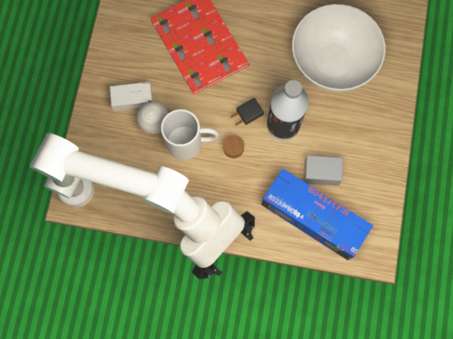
The straight-line distance between the ball near 151,117 and the block near 323,170 is 1.2 ft.
Measured from the camera, the ball near 151,117 is 4.2 ft away.
Measured from the camera, the box near 130,96 is 4.3 ft away.
Of the two, the block near 323,170 and the spot at pixel 82,321, the one nearest the camera is the block near 323,170.
